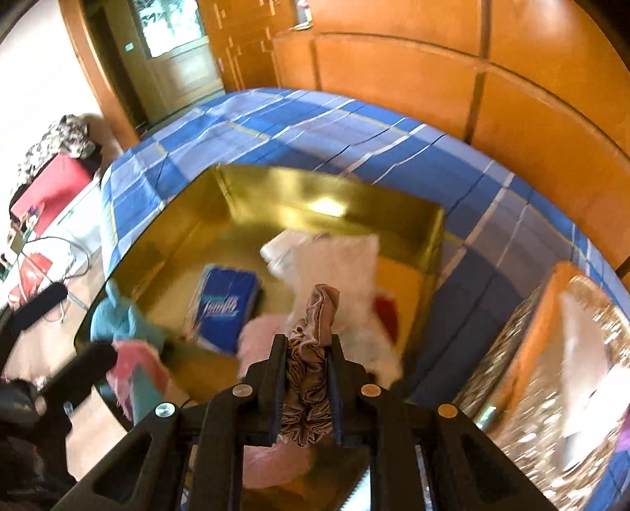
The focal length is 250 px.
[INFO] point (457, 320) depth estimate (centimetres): 19
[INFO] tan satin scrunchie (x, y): (311, 353)
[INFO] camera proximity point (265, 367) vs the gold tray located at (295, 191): point (265, 367)
